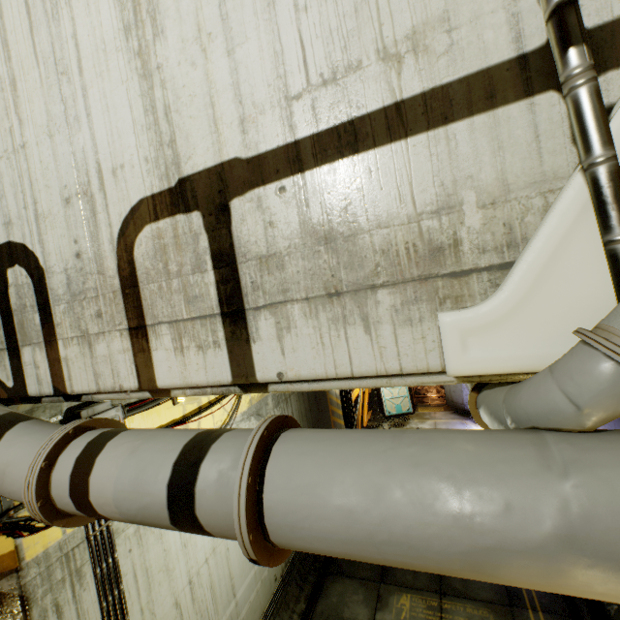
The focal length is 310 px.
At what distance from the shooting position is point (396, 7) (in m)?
1.48

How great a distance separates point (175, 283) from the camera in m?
2.11

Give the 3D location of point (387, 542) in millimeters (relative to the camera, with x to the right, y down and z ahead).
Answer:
(280, 832, 1111)

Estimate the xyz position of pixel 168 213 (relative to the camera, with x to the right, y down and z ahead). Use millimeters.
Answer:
(-954, -648, 2084)

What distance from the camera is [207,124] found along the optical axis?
191 centimetres

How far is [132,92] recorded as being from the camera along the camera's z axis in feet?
6.90

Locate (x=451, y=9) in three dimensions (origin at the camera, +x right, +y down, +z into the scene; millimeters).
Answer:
(641, -1358, 1399)

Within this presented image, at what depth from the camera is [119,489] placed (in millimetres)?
1624

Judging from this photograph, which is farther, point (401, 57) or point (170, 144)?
point (170, 144)

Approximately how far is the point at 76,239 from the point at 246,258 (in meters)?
1.56

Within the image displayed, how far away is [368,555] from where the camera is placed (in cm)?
117

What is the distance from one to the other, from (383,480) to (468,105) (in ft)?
5.41

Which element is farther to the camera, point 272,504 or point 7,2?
point 7,2

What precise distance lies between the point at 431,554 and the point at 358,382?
2.84 ft

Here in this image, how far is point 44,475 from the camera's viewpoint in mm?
1816

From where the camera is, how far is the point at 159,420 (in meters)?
5.20

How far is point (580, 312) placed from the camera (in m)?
1.25

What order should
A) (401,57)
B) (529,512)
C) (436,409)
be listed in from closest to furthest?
(529,512)
(401,57)
(436,409)

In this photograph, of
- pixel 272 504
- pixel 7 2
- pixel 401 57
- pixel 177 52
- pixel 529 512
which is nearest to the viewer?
pixel 529 512

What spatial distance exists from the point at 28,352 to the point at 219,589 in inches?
232

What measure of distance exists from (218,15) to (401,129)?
52.5 inches

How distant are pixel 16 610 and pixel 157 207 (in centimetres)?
465

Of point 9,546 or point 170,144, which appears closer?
point 170,144
